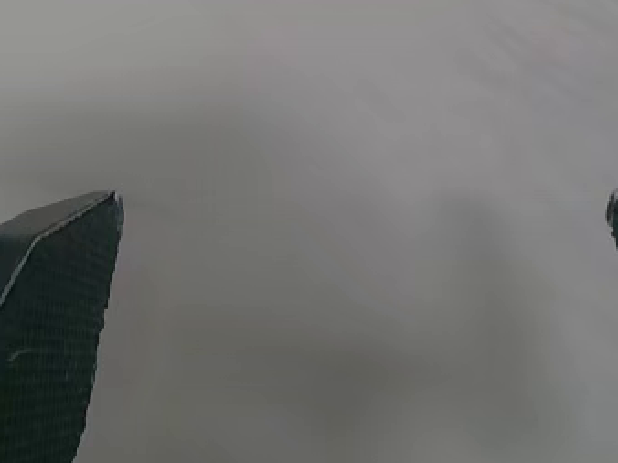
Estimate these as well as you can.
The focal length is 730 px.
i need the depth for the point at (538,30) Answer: 18 cm
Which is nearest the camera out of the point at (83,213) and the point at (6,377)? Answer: the point at (6,377)
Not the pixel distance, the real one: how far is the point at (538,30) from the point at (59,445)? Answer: 15 cm
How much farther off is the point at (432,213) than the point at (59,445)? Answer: 8 cm
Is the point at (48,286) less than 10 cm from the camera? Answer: yes
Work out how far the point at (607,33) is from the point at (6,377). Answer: 17 cm
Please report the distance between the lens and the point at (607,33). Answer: 18 cm
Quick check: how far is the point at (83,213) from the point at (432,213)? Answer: 9 cm
